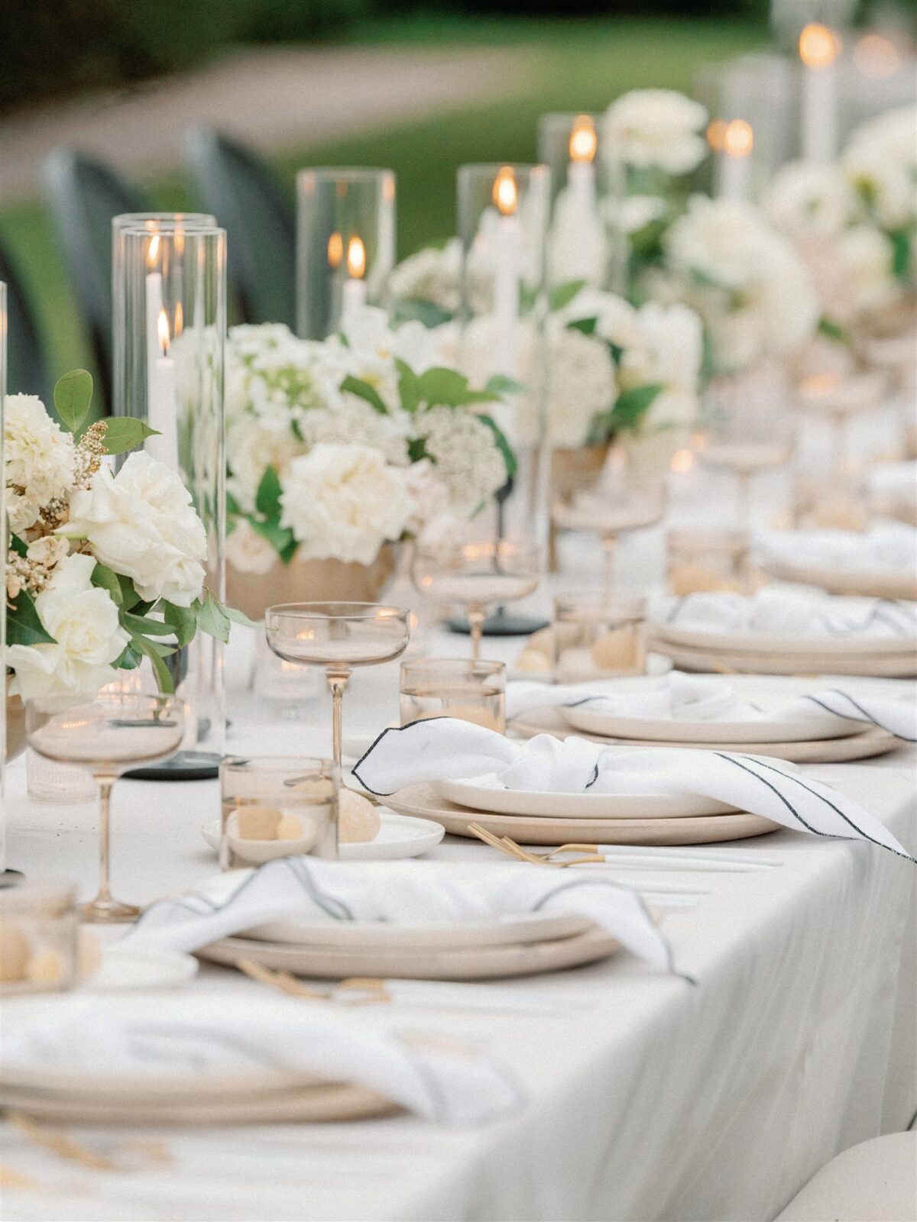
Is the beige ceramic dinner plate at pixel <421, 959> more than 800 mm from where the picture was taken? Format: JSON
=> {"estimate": true}
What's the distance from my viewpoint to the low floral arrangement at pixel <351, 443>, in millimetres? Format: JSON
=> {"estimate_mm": 2932}
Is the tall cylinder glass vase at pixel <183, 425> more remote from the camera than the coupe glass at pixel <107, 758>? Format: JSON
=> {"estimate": true}
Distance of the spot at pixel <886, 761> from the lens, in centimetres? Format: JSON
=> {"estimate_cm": 259.0}
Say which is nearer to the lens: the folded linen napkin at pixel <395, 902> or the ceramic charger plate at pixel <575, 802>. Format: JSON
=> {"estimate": "folded linen napkin"}
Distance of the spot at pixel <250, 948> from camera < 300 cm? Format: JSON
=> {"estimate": true}
